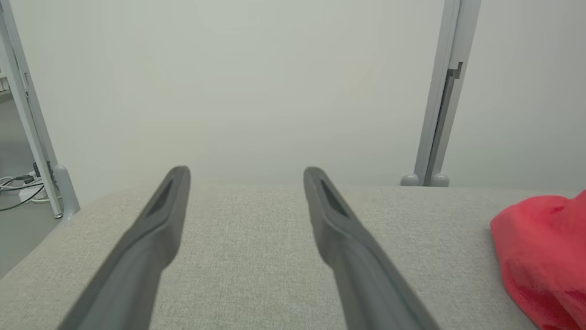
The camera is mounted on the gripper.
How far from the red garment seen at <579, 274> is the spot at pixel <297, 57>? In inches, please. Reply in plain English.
The straight-line distance between the spot at pixel <297, 57> and the red garment seen at <579, 274> is 22.0 in.

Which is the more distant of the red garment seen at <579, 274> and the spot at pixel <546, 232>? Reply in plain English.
Comparing how far the red garment seen at <579, 274> and the spot at pixel <546, 232> are from the camera, the farther is the spot at pixel <546, 232>.

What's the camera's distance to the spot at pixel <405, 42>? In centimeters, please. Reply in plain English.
Relative to the camera, the spot at pixel <405, 42> sits at a depth of 63.0 cm.

